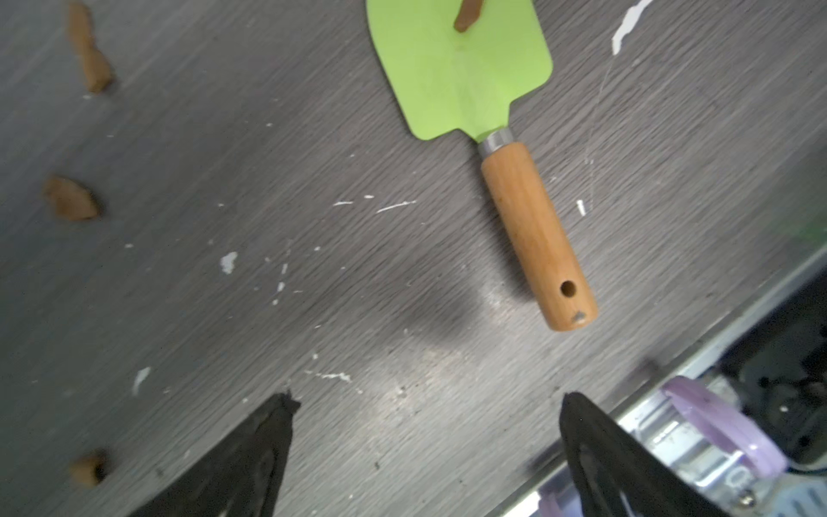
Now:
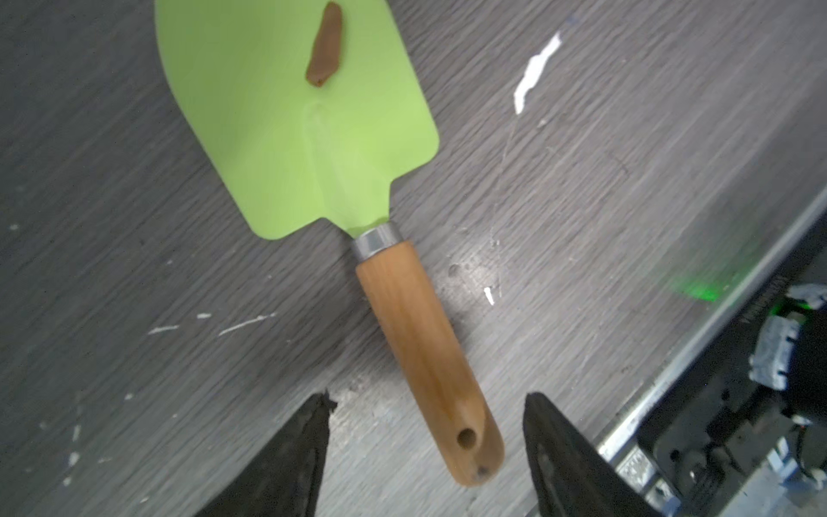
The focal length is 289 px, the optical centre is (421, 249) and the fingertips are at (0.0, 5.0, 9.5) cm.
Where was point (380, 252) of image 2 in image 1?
[503, 147]
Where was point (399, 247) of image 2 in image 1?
[517, 144]
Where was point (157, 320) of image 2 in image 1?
[339, 196]
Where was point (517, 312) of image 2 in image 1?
[606, 225]
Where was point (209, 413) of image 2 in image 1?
[365, 270]
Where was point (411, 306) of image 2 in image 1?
[527, 184]
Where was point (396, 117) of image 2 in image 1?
[518, 52]
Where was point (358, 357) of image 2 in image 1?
[470, 244]
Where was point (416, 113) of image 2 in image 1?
[535, 47]
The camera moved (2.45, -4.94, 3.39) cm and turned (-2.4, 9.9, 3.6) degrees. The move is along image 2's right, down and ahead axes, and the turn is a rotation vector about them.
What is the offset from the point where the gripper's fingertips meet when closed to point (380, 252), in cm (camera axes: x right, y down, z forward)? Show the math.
Same point in image 1: (503, 147)
Lens distortion: small, but non-square pixels can throw off triangulation
Depth by eye ≈ 9.3 cm
Right of the camera = (x - centre x) · depth / focal length = (380 - 421) · 9.3 / 289 = -1.3 cm
Down from the camera = (y - centre y) · depth / focal length = (252 - 249) · 9.3 / 289 = 0.1 cm
From the fingertips = (right, down, depth) - fingertips = (-1.3, 0.1, 9.3) - (0.0, 5.0, 9.5) = (-1.3, -4.9, -0.2) cm
Would the fingertips close on that exact spot? no
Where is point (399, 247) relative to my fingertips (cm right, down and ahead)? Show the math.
Same point in image 1: (517, 144)
Lens distortion: small
Without the rotation = (517, 144) rotated by (2.4, -9.9, -3.6) degrees = (458, 130)
Disparity in y = 130 - 247 = -117 px
Pixels from centre = 130 - 249 = -119 px
Depth = (focal length · move down - pixels from centre · move ahead) / disparity = (289 · (-4.94) - (-119) · 3.39) / (-117) = (-1427.66 - (-403.41)) / (-117) = -1024.25 / (-117) = 8.8 cm
Right of the camera = (x - centre x) · depth / focal length = (399 - 421) · 8.8 / 289 = -0.7 cm
Down from the camera = (y - centre y) · depth / focal length = (247 - 249) · 8.8 / 289 = -0.1 cm
From the fingertips = (right, down, depth) - fingertips = (-0.7, -0.1, 8.8) - (0.0, 5.0, 9.5) = (-0.7, -5.1, -0.7) cm
Would the fingertips close on that exact spot? no
